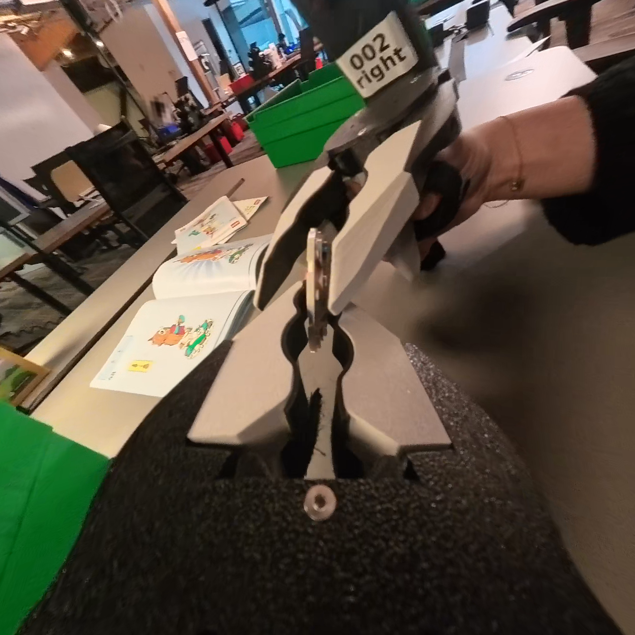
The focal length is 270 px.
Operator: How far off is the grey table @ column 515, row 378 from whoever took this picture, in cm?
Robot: Approx. 14.4 centimeters
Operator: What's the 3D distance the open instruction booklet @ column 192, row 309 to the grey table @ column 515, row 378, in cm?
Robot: Approx. 29.8 centimeters
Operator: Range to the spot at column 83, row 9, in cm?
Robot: Approx. 206.9 centimeters
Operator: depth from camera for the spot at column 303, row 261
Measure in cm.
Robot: Approx. 16.9 centimeters
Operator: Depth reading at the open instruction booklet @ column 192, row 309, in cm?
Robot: Approx. 30.2 centimeters
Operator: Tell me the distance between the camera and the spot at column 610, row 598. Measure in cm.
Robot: Approx. 9.0 centimeters
